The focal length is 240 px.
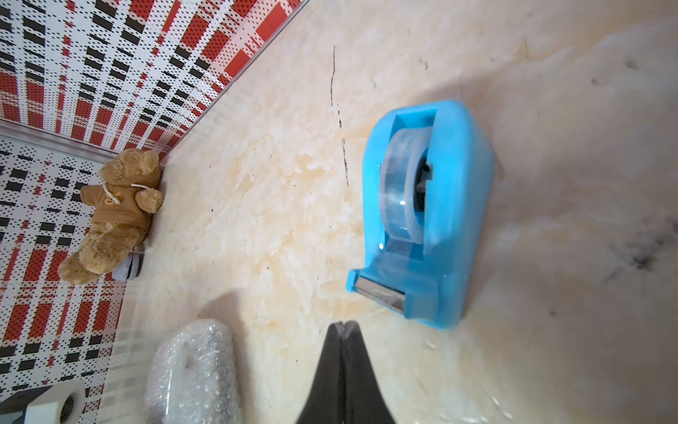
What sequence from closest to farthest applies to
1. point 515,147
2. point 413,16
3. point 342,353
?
point 342,353 < point 515,147 < point 413,16

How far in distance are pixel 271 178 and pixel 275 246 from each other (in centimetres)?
7.5

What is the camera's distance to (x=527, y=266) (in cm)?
10.7

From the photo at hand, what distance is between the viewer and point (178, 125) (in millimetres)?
613

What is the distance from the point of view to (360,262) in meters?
0.166

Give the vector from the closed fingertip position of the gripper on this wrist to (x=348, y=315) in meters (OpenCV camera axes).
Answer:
(0.005, 0.018, 0.070)

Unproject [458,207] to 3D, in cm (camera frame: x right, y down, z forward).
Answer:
(4.8, -0.1, 9.7)

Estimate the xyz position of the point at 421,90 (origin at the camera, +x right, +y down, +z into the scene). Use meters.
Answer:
(0.057, -0.076, 0.163)

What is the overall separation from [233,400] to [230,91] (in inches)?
16.47

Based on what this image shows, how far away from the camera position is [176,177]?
534mm

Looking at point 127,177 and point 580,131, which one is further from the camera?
point 127,177

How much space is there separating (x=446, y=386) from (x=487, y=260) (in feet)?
0.204

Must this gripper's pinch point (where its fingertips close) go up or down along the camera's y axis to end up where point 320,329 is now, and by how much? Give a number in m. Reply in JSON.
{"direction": "down", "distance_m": 0.033}

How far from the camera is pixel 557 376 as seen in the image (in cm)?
9.5

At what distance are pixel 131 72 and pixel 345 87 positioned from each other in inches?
19.88

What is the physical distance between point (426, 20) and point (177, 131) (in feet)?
2.238

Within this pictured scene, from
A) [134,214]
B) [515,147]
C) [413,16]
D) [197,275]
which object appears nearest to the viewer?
[515,147]

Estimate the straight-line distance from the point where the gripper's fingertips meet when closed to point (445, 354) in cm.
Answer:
6.3

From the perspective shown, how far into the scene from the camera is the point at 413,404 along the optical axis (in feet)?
0.415

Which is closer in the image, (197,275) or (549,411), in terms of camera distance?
(549,411)

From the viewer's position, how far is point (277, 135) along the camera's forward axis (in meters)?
0.280

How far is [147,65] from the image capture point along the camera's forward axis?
452mm

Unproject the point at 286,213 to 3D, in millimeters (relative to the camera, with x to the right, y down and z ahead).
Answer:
(-53, 4, 236)

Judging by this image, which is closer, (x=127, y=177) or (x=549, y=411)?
(x=549, y=411)

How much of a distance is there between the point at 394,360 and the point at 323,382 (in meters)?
0.088

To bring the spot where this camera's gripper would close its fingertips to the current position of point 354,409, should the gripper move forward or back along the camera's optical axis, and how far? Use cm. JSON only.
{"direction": "back", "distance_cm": 3.7}

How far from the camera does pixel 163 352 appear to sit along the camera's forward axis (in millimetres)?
248
